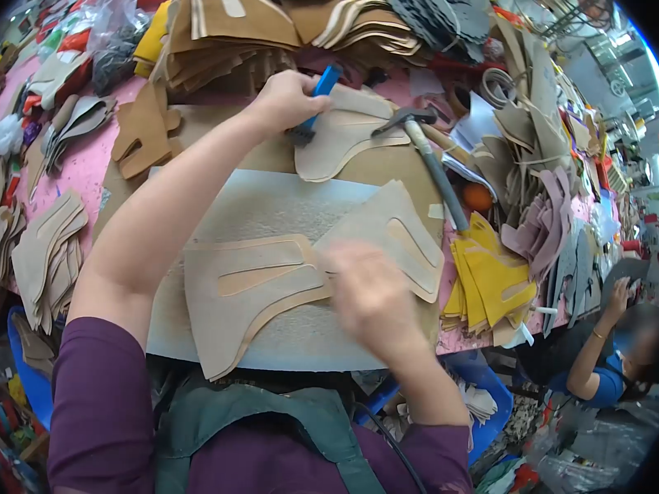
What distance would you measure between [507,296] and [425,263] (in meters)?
0.20

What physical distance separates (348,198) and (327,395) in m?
0.26

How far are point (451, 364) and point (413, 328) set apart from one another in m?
0.48

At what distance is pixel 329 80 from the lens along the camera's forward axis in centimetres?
27.8

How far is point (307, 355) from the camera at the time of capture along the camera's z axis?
30.9 cm

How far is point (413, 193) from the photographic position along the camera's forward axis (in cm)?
37.8

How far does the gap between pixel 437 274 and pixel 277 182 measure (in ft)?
0.89

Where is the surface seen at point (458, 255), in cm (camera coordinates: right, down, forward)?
(21.2, 1.4, 37.9)

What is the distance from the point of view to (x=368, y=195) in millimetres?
329

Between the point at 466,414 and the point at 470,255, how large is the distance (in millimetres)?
252

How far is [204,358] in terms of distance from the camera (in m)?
0.28

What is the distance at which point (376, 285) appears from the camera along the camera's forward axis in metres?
0.24

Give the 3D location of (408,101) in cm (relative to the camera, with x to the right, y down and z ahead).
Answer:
(16.0, -28.5, 42.3)

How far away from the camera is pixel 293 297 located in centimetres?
30.4

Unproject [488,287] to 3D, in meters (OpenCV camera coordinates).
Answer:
(0.277, 0.069, 0.374)

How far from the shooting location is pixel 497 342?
423 mm

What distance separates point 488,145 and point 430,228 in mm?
206

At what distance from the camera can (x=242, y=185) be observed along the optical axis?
296 millimetres
